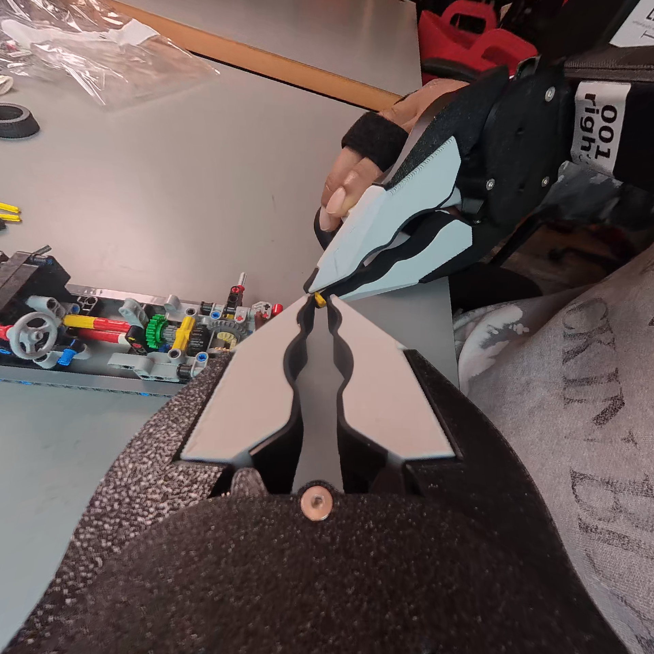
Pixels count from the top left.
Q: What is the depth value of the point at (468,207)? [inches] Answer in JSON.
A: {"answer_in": 6.4}
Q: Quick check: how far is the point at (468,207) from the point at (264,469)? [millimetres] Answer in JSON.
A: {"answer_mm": 173}
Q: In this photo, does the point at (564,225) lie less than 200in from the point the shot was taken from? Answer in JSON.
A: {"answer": true}
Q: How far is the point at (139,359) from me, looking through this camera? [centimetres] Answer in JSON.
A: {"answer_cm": 16.3}
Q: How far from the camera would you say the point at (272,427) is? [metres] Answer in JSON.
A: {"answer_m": 0.070}
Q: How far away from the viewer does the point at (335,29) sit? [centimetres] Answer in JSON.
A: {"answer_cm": 64.1}
